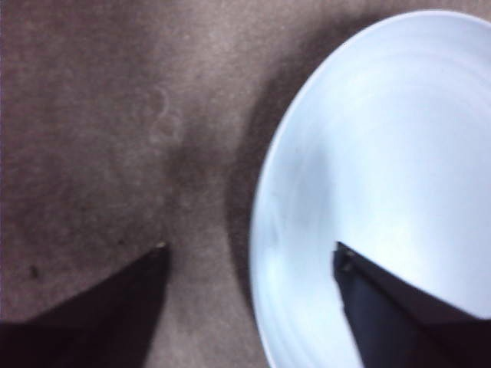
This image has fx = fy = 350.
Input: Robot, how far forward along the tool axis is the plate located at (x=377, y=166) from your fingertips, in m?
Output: Approximately 0.061m.
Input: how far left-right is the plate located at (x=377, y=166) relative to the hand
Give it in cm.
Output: Estimate: 6.2cm right.
